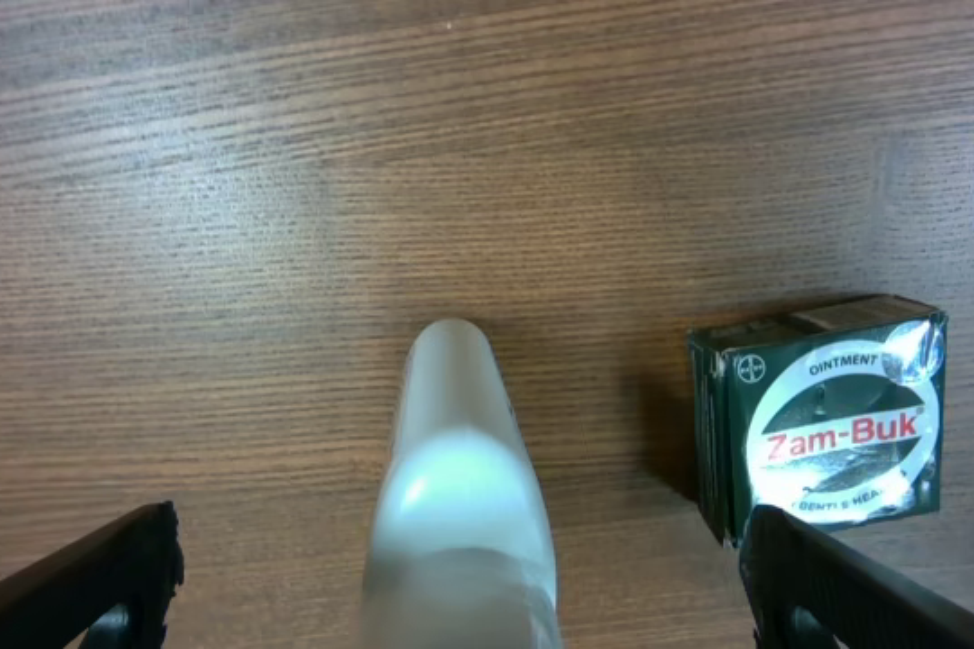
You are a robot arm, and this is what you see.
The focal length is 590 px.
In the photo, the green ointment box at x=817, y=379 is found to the right of the gripper.
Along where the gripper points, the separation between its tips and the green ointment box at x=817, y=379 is 3 inches.
